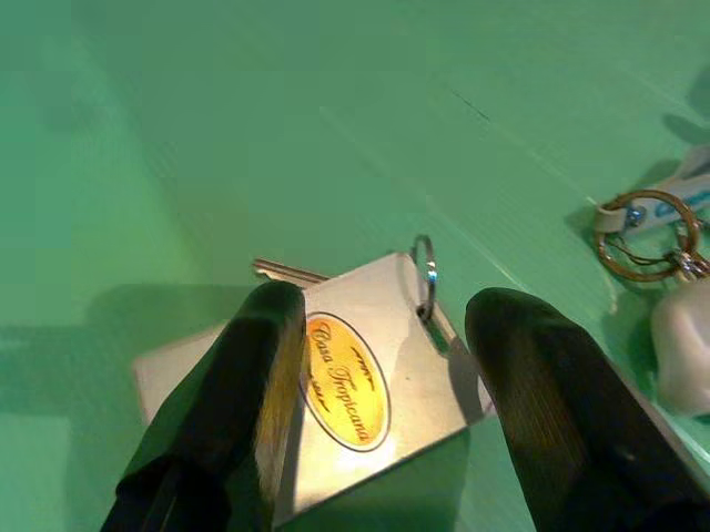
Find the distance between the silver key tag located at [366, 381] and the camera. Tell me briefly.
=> Roughly 10.6 cm.
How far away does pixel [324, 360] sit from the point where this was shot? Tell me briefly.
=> I'd estimate 10.8 cm.
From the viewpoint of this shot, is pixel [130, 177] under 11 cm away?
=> no
